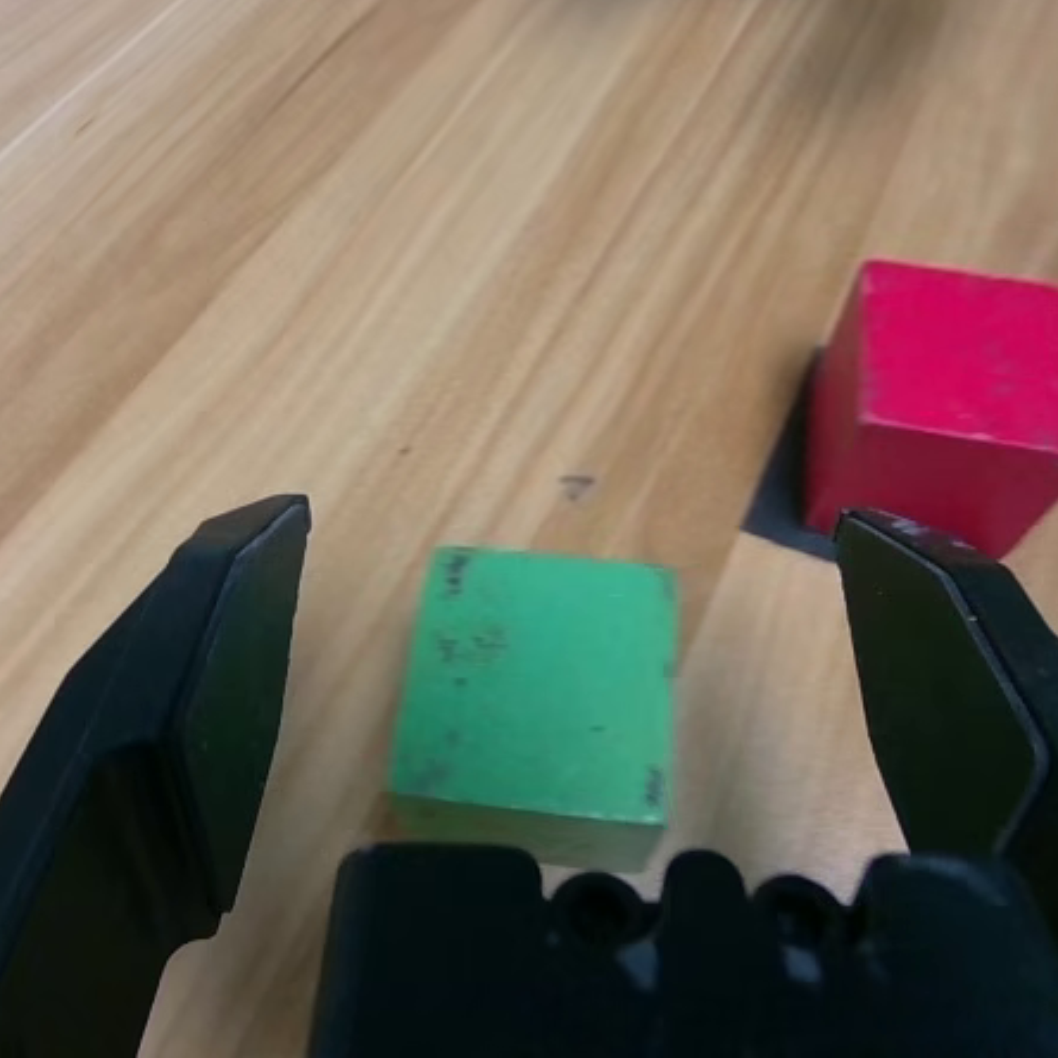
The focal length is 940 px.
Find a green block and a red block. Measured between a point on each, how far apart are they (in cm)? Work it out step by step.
Green block: at (536, 731), depth: about 13.3 cm
Red block: at (952, 422), depth: about 16.1 cm
Difference across the image: about 8.6 cm
Depth difference = 16.1 - 13.3 = 2.8 cm
Distance = sqrt(difference across the image^2 + depth difference^2) = sqrt(8.6^2 + 2.8^2) = 9.0 cm
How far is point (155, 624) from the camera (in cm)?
8.6
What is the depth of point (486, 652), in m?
0.140
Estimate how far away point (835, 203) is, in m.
0.247
